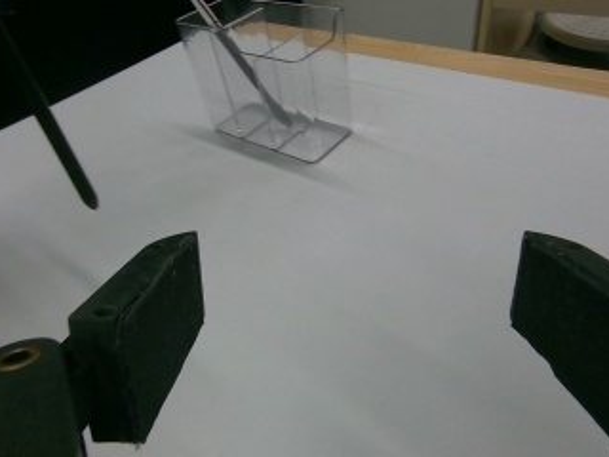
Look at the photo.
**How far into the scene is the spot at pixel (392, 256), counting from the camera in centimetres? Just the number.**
25.5

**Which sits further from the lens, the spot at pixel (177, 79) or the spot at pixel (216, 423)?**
spot at pixel (177, 79)

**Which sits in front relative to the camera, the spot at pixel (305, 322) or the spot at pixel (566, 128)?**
spot at pixel (305, 322)

